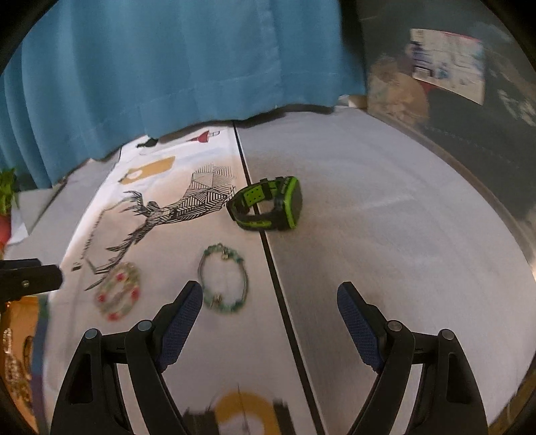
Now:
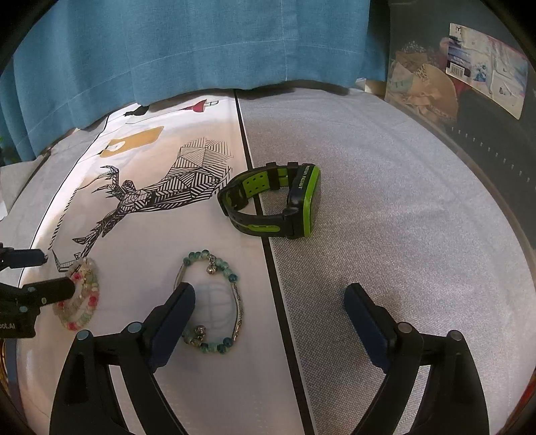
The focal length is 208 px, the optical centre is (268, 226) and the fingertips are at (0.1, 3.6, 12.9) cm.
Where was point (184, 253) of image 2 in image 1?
[204, 247]
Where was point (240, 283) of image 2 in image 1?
[245, 263]
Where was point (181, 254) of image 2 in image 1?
[201, 248]
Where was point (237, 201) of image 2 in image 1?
[240, 209]
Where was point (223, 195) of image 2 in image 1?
[230, 205]
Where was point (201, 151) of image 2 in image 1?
[210, 175]
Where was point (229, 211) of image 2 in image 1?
[235, 215]
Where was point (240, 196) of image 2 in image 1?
[243, 205]
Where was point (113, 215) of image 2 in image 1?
[143, 228]
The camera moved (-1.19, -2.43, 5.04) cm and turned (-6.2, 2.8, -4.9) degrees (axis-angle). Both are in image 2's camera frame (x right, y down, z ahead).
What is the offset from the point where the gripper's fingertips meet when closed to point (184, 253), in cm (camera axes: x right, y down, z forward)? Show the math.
In image 1: (204, 247)
Lens distortion: small
With the camera's turn undone = (204, 247) rotated by (6.2, -2.8, 4.9) degrees = (192, 219)
Disparity in y = 219 − 253 = -34 px
Pixels from centre = 219 − 226 = -7 px
Depth = (focal length × move down − pixels from centre × move ahead) / disparity = (208 × (-2.43) − (-7) × 5.04) / (-34) = (-505.44 − (-35.28)) / (-34) = -470.16 / (-34) = 13.8 cm
Right of the camera ≈ -5.9 cm
Down from the camera ≈ 1.9 cm
Offset = (right, down, depth) − fingertips = (-5.9, 1.9, 13.8) − (0.1, 3.6, 12.9) = (-6.0, -1.7, 0.9) cm
Would closing now pinch that exact spot? no
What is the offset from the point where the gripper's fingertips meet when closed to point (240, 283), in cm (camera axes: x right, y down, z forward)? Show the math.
In image 1: (245, 263)
Lens distortion: small
With the camera's turn undone = (245, 263) rotated by (6.2, -2.8, 4.9) degrees = (233, 238)
Disparity in y = 238 − 283 = -45 px
Pixels from centre = 238 − 226 = 12 px
Depth = (focal length × move down − pixels from centre × move ahead) / disparity = (208 × (-2.43) − 12 × 5.04) / (-45) = (-505.44 − 60.48) / (-45) = -565.92 / (-45) = 12.6 cm
Right of the camera = (x − centre x) × depth / focal length = (240 − 268) × 12.6 / 208 = -1.7 cm
Down from the camera = (y − centre y) × depth / focal length = (283 − 226) × 12.6 / 208 = 3.5 cm
Offset = (right, down, depth) − fingertips = (-1.7, 3.5, 12.6) − (0.1, 3.6, 12.9) = (-1.8, -0.1, -0.3) cm
Would closing now pinch that exact spot? yes
